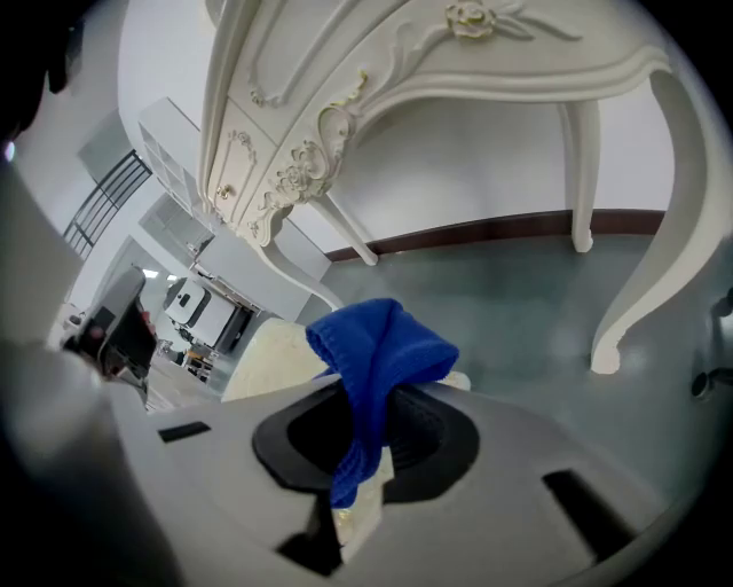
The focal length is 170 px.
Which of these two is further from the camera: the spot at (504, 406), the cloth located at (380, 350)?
cloth located at (380, 350)
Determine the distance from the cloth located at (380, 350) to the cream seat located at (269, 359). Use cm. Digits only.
20
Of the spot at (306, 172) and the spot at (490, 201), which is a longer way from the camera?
spot at (490, 201)
